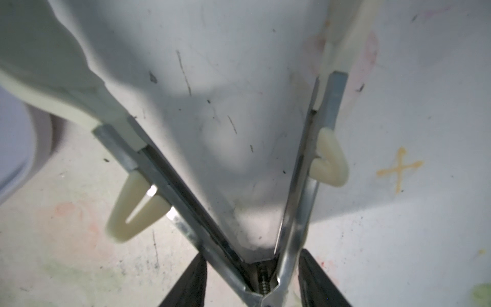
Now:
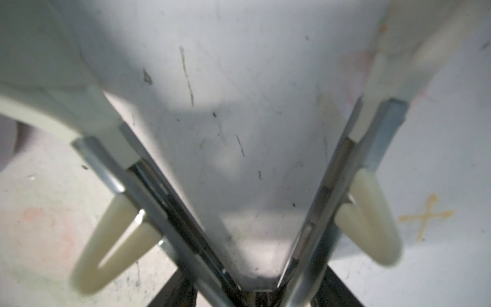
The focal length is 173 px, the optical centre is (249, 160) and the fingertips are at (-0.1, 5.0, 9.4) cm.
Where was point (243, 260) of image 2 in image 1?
[247, 231]
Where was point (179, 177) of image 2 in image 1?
[185, 159]
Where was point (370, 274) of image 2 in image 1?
[361, 230]
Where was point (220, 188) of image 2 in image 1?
[220, 165]
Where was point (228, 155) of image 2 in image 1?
[223, 134]
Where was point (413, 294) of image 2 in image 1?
[405, 246]
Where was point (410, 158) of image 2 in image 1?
[374, 119]
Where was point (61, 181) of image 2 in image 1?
[87, 175]
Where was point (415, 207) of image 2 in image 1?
[389, 161]
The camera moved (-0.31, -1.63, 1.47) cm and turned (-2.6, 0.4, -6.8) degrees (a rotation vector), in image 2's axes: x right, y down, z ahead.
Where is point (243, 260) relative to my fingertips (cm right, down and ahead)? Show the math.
In image 1: (247, 231)
Lens distortion: small
Corrected for the turn = (247, 231) rotated by (2.6, -0.4, 6.8) degrees = (238, 221)
Disparity in y = 221 - 260 = -39 px
Pixels from centre = 221 - 160 = 61 px
Depth = (focal length · move down - pixels from centre · move ahead) / disparity = (173 · (-1.63) - 61 · 1.47) / (-39) = (-281.99 - 89.67) / (-39) = -371.66 / (-39) = 9.5 cm
Right of the camera ≈ -0.4 cm
Down from the camera ≈ 5.2 cm
Offset = (right, down, depth) - fingertips = (-0.4, 5.2, 9.5) - (-0.1, 5.0, 9.4) = (-0.3, 0.2, 0.1) cm
Between the fingers? yes
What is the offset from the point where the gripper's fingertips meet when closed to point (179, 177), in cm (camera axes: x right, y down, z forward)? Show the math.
In image 1: (185, 159)
Lens distortion: small
Corrected for the turn = (185, 159) rotated by (2.6, -0.4, 6.8) degrees = (185, 143)
Disparity in y = 143 - 177 = -34 px
Pixels from centre = 143 - 160 = -17 px
Depth = (focal length · move down - pixels from centre · move ahead) / disparity = (173 · (-1.63) - (-17) · 1.47) / (-34) = (-281.99 - (-24.99)) / (-34) = -257 / (-34) = 7.6 cm
Right of the camera = (x - centre x) · depth / focal length = (179 - 249) · 7.6 / 173 = -3.1 cm
Down from the camera = (y - centre y) · depth / focal length = (177 - 160) · 7.6 / 173 = 0.7 cm
Offset = (right, down, depth) - fingertips = (-3.1, 0.7, 7.6) - (-0.1, 5.0, 9.4) = (-3.0, -4.3, -1.8) cm
Between the fingers? no
